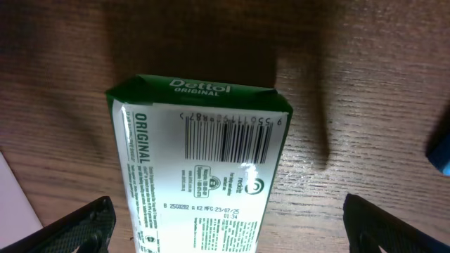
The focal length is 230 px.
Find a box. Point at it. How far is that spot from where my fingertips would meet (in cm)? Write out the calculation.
Where the fingertips would meet: at (222, 209), depth ~ 9.5 cm
Box: at (200, 130), depth ~ 6.7 cm
Forward = object depth - fingertip depth = 6.7 - 9.5 = -2.8 cm
Right of the fingertips ~ -0.6 cm
Down from the fingertips ~ -3.3 cm
Total distance = sqrt(forward**2 + right**2 + down**2) = sqrt((-2.8)**2 + (-0.6)**2 + (-3.3)**2) = 4.4 cm
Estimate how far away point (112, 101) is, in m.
0.065
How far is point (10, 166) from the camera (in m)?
0.115
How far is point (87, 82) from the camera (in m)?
0.091
